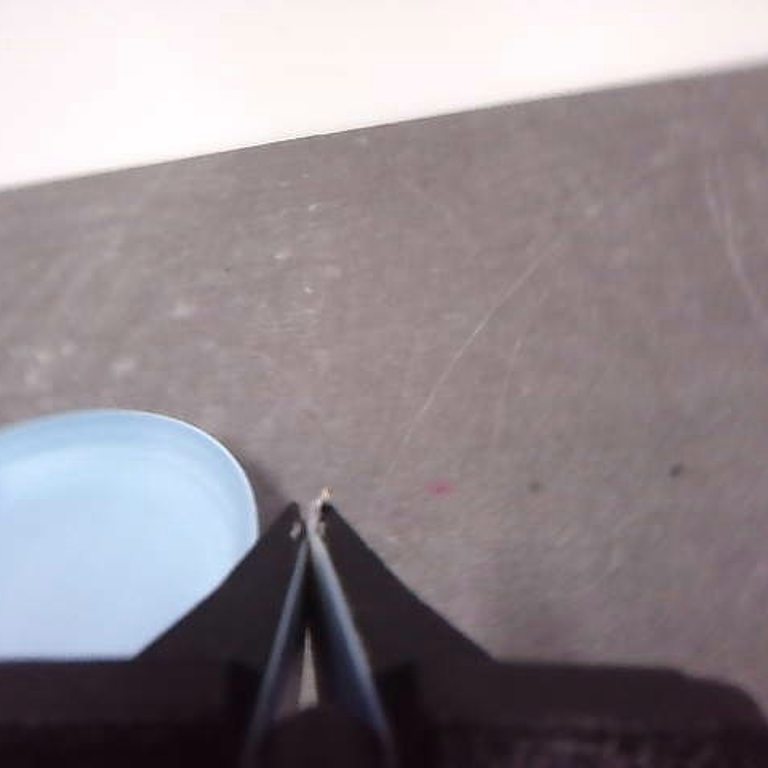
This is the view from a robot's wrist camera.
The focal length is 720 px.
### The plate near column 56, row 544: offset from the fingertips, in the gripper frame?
left 11 centimetres, down 11 centimetres, forward 15 centimetres

